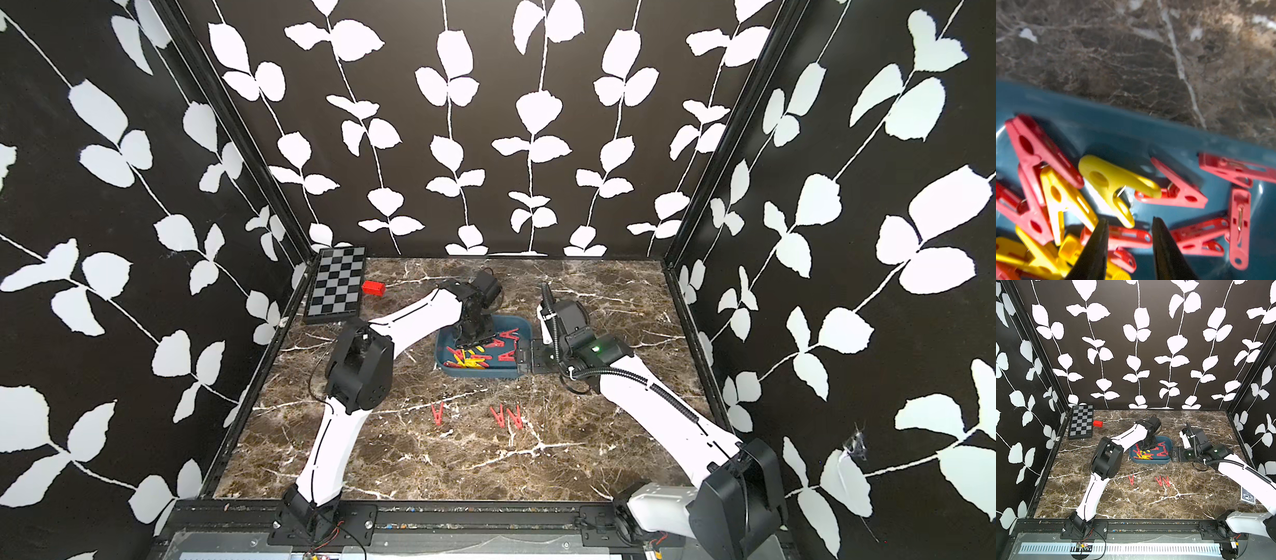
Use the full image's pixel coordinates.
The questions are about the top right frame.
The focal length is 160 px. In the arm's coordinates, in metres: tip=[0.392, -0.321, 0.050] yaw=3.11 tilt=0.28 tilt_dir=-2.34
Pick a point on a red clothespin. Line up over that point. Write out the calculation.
Red clothespin: at (1126, 236)
Where the gripper would land: (1123, 202)
Offset right in the image: about 0.002 m
Offset up in the image: about -0.030 m
Image right, in the arm's axes = (cos(yaw), sin(yaw)) = (cos(3.11), sin(3.11)) = (-1.000, 0.032)
Image up, in the arm's axes = (-sin(yaw), cos(yaw)) = (-0.032, -1.000)
Move = offset right * image right + offset up * image up = 0.002 * (-1.000, 0.032) + (-0.030) * (-0.032, -1.000) = (-0.001, 0.030) m
Target = tip + move = (0.392, -0.321) + (-0.001, 0.030) = (0.391, -0.291) m
Distance to move = sqrt((-0.001)^2 + 0.030^2) = 0.030 m
Lined up to begin with (within 0.02 m)? 0.030 >= 0.02, so no
